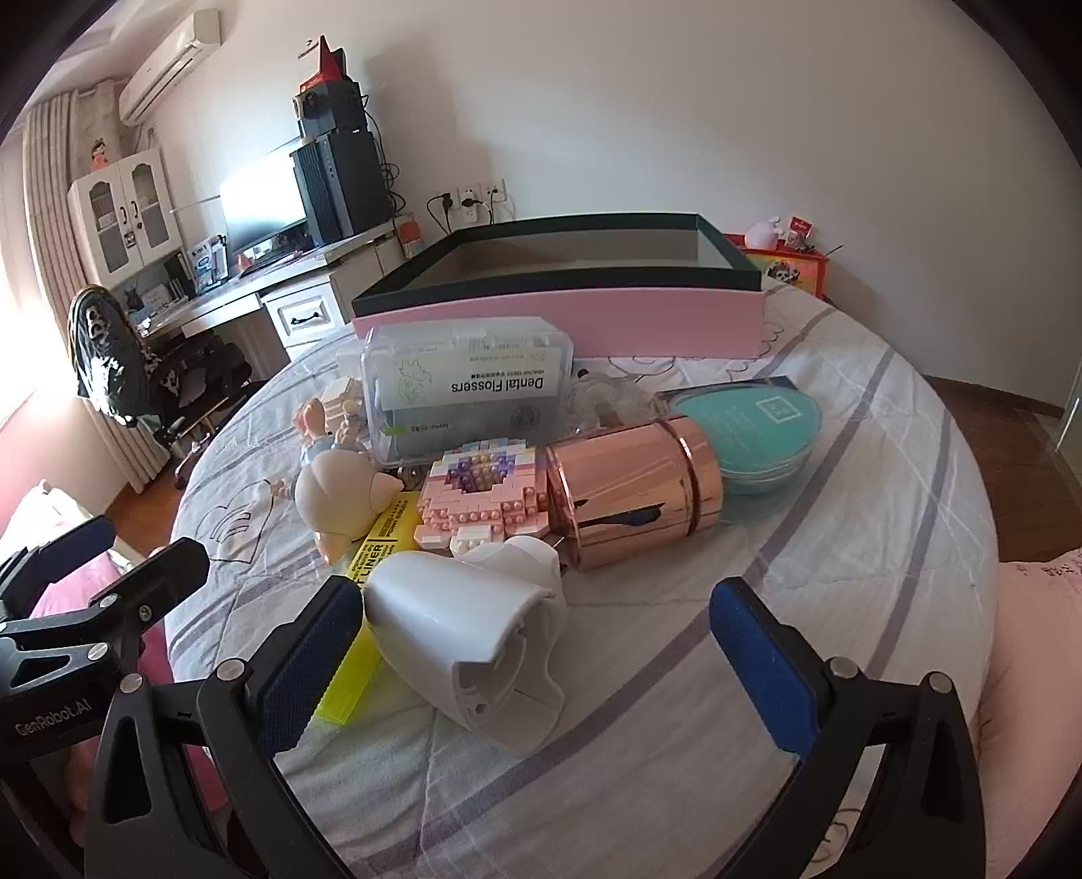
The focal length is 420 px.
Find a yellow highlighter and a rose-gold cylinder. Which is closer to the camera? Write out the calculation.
Yellow highlighter: at (392, 532), depth: about 15.6 cm
Rose-gold cylinder: at (629, 489), depth: about 12.6 cm
Compare the depths: 12.6 < 15.6
Answer: rose-gold cylinder
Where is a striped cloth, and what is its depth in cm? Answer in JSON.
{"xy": [659, 767], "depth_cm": 8.7}
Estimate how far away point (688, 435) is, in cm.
13.1
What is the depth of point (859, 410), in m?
0.181
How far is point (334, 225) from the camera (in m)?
1.044
